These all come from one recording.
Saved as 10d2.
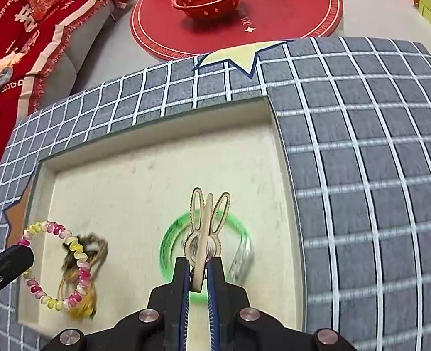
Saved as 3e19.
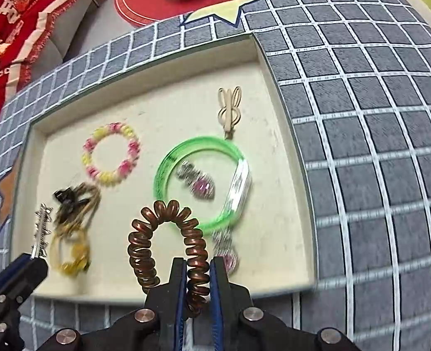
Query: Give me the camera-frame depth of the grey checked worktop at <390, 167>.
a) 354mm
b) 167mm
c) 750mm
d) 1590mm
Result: b)
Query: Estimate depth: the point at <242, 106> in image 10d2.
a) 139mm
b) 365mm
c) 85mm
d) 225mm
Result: d)
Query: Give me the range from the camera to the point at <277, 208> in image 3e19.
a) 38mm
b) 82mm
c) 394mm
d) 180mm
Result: d)
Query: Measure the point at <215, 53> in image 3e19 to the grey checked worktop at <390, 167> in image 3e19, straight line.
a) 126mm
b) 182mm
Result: b)
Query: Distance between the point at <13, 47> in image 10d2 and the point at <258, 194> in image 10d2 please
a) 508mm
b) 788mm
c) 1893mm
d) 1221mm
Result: c)
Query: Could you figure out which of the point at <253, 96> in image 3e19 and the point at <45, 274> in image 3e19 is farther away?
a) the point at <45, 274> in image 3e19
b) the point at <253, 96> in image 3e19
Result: b)
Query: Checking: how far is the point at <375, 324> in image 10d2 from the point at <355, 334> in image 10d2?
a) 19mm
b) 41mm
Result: a)
